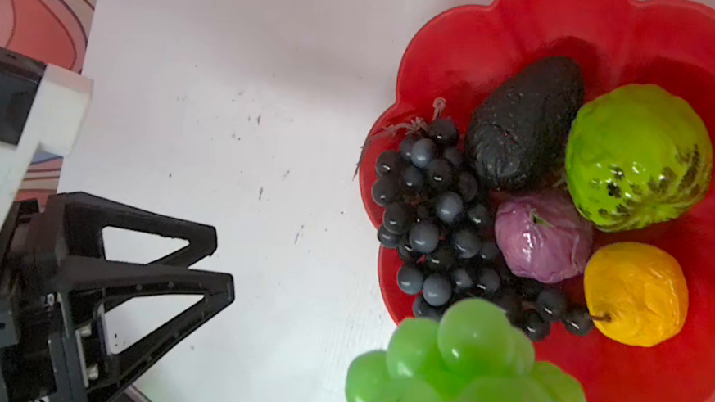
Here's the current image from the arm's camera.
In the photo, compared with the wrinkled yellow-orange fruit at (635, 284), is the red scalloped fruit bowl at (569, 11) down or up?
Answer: up
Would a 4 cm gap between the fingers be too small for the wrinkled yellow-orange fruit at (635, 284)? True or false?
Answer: true
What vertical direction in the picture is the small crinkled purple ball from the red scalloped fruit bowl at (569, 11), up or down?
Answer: down
